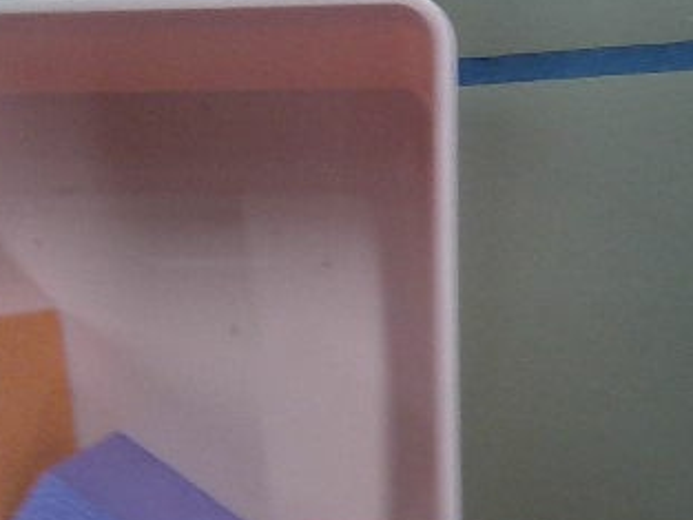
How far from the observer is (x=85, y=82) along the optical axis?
35.5 cm

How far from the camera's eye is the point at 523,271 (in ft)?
1.157

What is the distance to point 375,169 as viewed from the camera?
0.357 metres

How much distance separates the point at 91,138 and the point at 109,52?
6.5cm

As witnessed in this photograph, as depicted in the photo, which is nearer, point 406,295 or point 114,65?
point 114,65

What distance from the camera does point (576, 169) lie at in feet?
1.146

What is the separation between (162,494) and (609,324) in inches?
6.29

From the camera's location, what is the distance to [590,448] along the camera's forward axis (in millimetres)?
352

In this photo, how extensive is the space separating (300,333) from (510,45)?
4.91 inches

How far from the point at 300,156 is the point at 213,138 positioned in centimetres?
3.2

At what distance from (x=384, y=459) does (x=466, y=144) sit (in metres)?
0.112

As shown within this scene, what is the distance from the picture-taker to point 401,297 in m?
0.357

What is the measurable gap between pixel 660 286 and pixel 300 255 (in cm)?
12.5

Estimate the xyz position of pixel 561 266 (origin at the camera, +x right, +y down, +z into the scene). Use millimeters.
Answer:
(74, 2, 351)

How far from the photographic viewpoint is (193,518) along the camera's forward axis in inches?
13.53

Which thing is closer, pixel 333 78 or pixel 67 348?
pixel 333 78

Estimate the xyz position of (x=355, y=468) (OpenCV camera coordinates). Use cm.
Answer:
(0.3, 7.2, 36.1)

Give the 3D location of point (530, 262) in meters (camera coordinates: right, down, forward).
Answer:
(0.064, 0.001, 0.352)

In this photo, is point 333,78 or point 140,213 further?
point 140,213

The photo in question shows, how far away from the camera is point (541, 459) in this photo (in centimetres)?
35.4

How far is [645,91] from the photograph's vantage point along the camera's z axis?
13.59 inches
